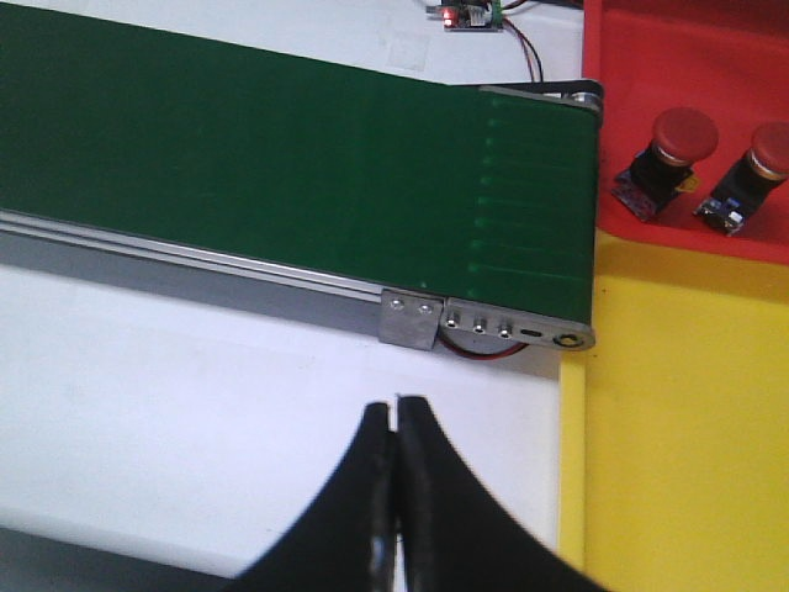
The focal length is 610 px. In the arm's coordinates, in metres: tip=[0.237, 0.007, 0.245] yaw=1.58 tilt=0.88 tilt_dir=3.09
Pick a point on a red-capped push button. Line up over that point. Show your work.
Red-capped push button: at (683, 132)
Going straight down, the gripper lands at: (376, 564)
Gap right in the picture ≈ 0.180 m
Gap up in the picture ≈ 0.223 m
Picture right, in the arm's axes = (cos(yaw), sin(yaw)) = (cos(1.58), sin(1.58)) = (-0.009, 1.000)
Picture up, in the arm's axes = (-sin(yaw), cos(yaw)) = (-1.000, -0.009)
Move = gap right × picture right + gap up × picture up = 0.180 × (-0.009, 1.000) + 0.223 × (-1.000, -0.009) = (-0.225, 0.178) m
Goal = tip + move = (0.237, 0.007) + (-0.225, 0.178) = (0.012, 0.185) m
Distance to move = √((-0.225)² + 0.178²) = 0.287 m
Already lined up (within 0.02 m)? 0.287 ≥ 0.02, so no
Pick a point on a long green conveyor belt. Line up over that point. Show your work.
Long green conveyor belt: at (192, 151)
Going straight down, the gripper lands at: (376, 564)
Gap right in the picture ≈ -0.107 m
Gap up in the picture ≈ 0.210 m
Picture right, in the arm's axes = (cos(yaw), sin(yaw)) = (cos(1.58), sin(1.58)) = (-0.009, 1.000)
Picture up, in the arm's axes = (-sin(yaw), cos(yaw)) = (-1.000, -0.009)
Move = gap right × picture right + gap up × picture up = -0.107 × (-0.009, 1.000) + 0.210 × (-1.000, -0.009) = (-0.209, -0.109) m
Goal = tip + move = (0.237, 0.007) + (-0.209, -0.109) = (0.028, -0.102) m
Distance to move = √((-0.209)² + (-0.109)²) = 0.236 m
Already lined up (within 0.02 m)? 0.236 ≥ 0.02, so no
